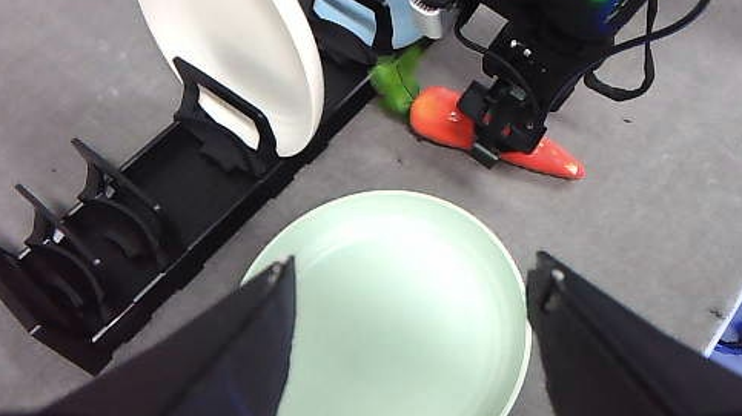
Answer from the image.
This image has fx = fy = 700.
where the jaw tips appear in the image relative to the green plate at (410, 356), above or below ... above
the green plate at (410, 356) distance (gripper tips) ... 34.8 centimeters
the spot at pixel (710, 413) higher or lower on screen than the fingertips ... lower
